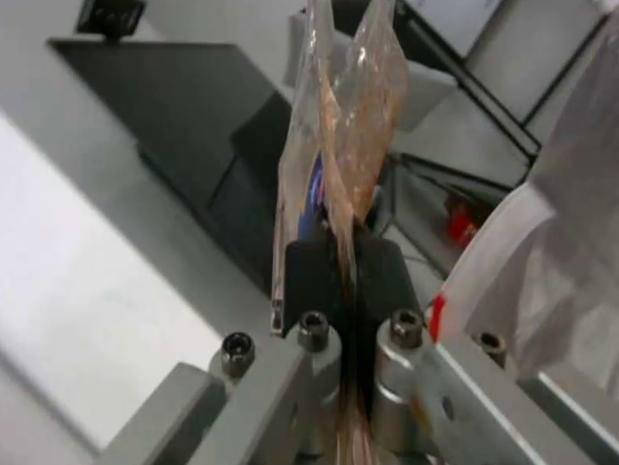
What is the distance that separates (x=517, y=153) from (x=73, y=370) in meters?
2.706

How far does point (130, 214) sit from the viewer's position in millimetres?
908

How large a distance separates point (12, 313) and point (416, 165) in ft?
7.427

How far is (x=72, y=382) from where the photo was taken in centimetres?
103.7

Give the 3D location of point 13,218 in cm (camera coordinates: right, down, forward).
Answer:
(-71.6, -2.5, 88.7)

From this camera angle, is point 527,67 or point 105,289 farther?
point 527,67

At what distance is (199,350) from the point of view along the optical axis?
925 mm

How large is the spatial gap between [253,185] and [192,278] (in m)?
0.284

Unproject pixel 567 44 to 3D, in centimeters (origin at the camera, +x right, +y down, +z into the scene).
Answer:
(165.2, -90.2, 242.3)

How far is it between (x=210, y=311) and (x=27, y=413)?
0.581m

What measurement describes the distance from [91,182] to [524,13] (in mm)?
2635

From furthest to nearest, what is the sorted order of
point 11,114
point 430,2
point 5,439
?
1. point 430,2
2. point 5,439
3. point 11,114

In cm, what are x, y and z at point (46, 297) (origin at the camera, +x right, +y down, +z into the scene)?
(-67.9, 12.6, 95.0)

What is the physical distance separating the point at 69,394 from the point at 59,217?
0.427 metres

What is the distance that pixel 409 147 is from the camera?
2.745 m

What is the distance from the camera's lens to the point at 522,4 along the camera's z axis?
7.929 feet

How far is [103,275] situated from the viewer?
35.46 inches

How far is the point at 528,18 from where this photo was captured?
2.430m

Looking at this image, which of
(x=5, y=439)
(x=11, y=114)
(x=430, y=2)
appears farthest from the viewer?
(x=430, y=2)

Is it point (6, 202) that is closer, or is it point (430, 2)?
point (6, 202)

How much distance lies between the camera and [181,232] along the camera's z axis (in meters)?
0.990

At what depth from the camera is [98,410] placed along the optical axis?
3.459ft
